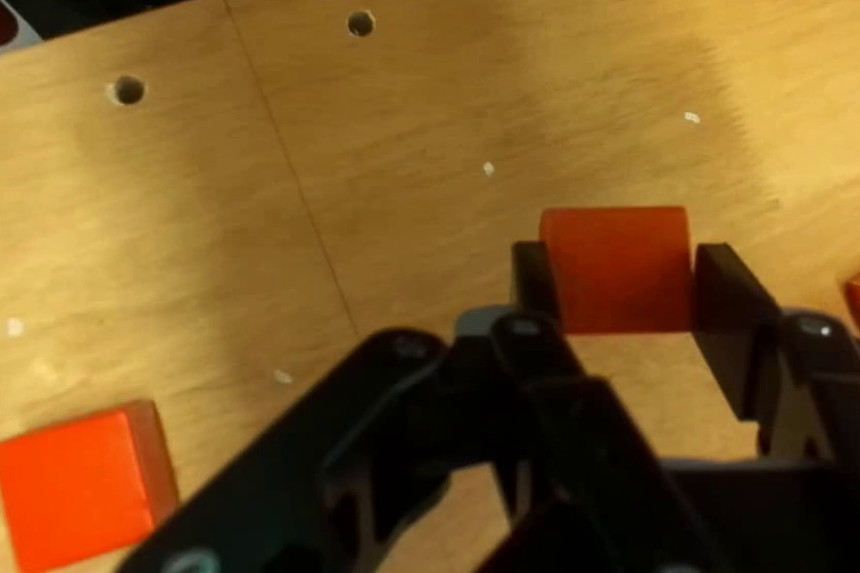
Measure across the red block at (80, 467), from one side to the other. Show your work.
True size ≈ 3.8 cm
Opposite edges: (67, 422), (105, 551)
Size in pixels = √((105 − 67)² + (551 − 422)²) = 134 px
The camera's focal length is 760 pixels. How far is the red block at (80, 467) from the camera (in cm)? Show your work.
Distance from the camera = focal length × true size ÷ size in pixels = 760 × 3.8 ÷ 134 = 21.6 cm
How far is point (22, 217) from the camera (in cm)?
23.9
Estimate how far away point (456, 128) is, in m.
0.270
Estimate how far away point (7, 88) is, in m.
0.242
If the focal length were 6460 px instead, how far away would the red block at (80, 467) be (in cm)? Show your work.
Distance from the camera = focal length × true size ÷ size in pixels = 6460 × 3.8 ÷ 134 = 183.2 cm
